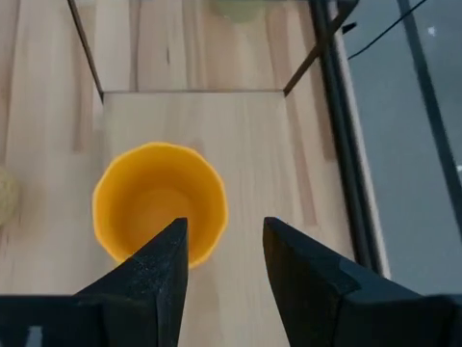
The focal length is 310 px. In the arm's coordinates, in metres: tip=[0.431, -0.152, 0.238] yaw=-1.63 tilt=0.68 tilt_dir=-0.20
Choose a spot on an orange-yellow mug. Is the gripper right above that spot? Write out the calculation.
Orange-yellow mug: pixel (159, 206)
Where the gripper would land: (184, 262)
Gap right in the image ≈ -0.029 m
Gap up in the image ≈ 0.048 m
Image right, in the arm's axes = (cos(yaw), sin(yaw)) = (cos(-1.63), sin(-1.63)) = (-0.059, -0.998)
Image up, in the arm's axes = (-sin(yaw), cos(yaw)) = (0.998, -0.059)
Move = gap right * image right + gap up * image up = -0.029 * (-0.059, -0.998) + 0.048 * (0.998, -0.059) = (0.050, 0.026) m
Target = tip + move = (0.431, -0.152) + (0.050, 0.026) = (0.481, -0.126) m
Length of the move = sqrt(0.050^2 + 0.026^2) = 0.056 m
Lined up (within 0.02 m)? 0.056 >= 0.02, so no
